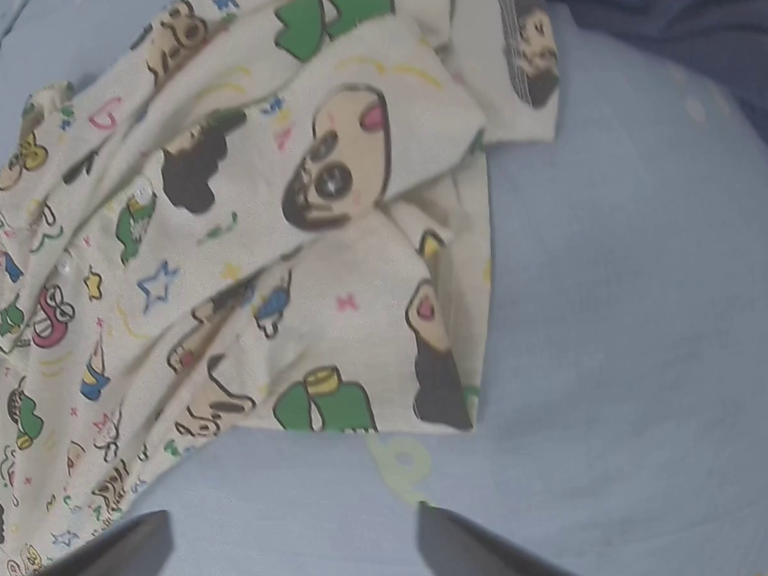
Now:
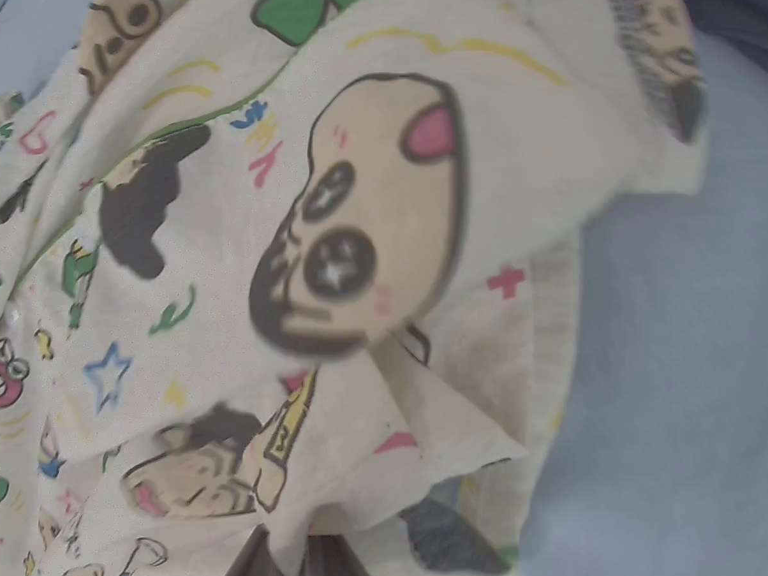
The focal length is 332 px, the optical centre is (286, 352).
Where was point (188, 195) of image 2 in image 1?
[232, 156]
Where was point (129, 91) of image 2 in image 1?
[187, 85]
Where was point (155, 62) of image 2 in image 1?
[207, 67]
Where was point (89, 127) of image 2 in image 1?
[153, 110]
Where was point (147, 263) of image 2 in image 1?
[199, 203]
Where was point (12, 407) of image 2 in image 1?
[55, 347]
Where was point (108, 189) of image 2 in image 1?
[168, 153]
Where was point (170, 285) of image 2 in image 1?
[215, 216]
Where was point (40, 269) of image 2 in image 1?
[96, 222]
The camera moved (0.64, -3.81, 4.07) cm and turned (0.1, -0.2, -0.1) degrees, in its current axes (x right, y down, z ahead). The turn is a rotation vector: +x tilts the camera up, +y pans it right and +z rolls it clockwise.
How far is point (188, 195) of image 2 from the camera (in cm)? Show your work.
Match in image 1: (232, 156)
Lens distortion: too large to triangulate
Depth ≈ 8.6 cm
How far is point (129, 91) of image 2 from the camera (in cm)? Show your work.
Match in image 1: (187, 85)
Lens distortion: too large to triangulate
Depth ≈ 8.8 cm
